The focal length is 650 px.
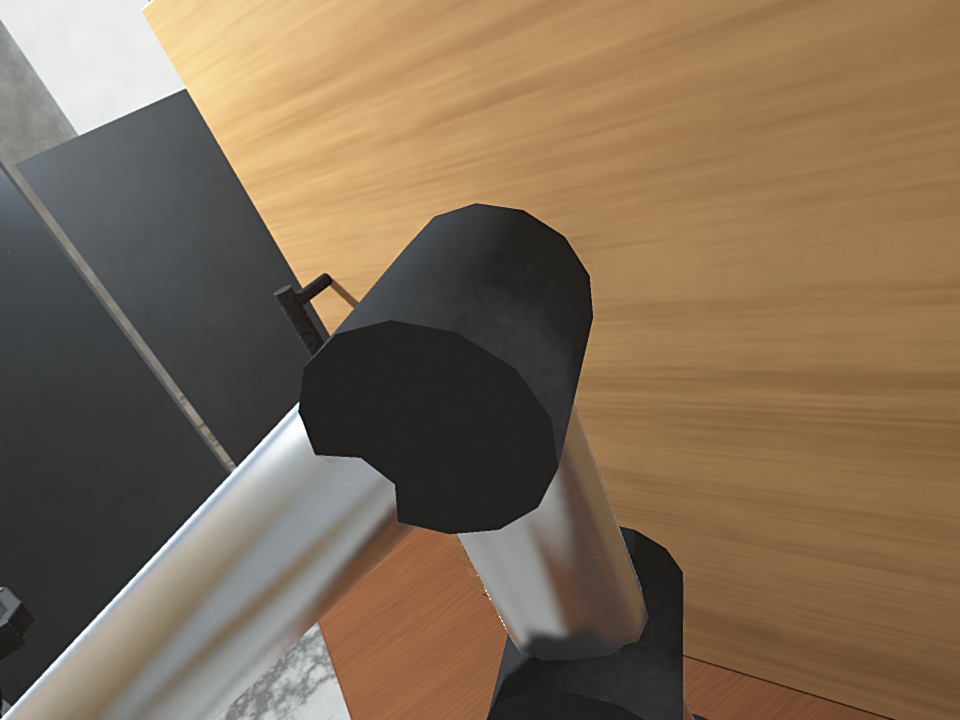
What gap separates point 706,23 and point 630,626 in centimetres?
20.3

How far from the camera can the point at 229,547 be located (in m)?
0.196

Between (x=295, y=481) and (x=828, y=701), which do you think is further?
(x=828, y=701)

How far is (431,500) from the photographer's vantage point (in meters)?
0.186

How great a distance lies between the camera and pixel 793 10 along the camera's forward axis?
7.21 inches

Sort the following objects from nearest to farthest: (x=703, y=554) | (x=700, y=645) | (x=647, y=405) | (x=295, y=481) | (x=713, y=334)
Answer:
(x=295, y=481) → (x=713, y=334) → (x=647, y=405) → (x=703, y=554) → (x=700, y=645)

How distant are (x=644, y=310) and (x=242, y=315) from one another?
52.9 centimetres

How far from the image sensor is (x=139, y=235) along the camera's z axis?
632mm

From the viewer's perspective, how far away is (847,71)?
0.606 ft

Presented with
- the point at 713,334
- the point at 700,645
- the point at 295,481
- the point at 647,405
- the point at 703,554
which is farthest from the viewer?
the point at 700,645

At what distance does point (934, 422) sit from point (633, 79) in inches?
6.36

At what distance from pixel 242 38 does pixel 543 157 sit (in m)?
0.163

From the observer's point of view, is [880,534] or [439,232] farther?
[880,534]

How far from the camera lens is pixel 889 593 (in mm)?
292

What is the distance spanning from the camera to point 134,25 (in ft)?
5.795

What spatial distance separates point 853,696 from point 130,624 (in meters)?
0.356

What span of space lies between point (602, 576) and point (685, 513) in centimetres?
13.0

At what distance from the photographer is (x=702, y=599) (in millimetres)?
371

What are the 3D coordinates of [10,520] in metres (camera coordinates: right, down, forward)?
(-0.923, 0.315, 1.279)

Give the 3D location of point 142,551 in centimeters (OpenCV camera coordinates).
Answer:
(-72.8, 41.3, 140.3)

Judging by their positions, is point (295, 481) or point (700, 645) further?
point (700, 645)

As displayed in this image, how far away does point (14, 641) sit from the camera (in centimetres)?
40.9

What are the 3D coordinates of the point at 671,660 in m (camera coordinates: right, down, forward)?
(0.073, 0.114, 0.246)
